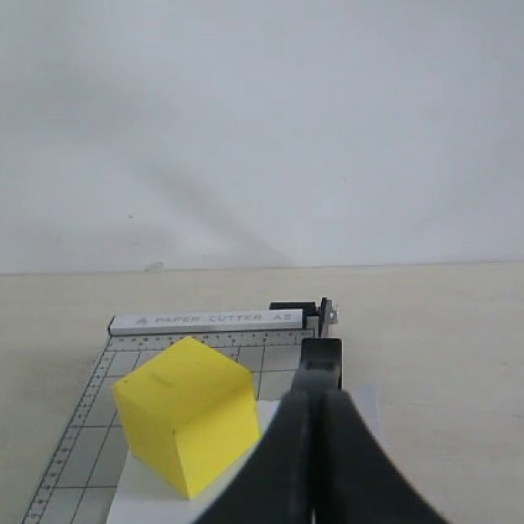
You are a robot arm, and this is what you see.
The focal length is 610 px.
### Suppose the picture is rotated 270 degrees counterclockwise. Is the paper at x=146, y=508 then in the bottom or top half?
top

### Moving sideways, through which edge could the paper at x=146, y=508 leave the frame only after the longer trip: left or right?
right

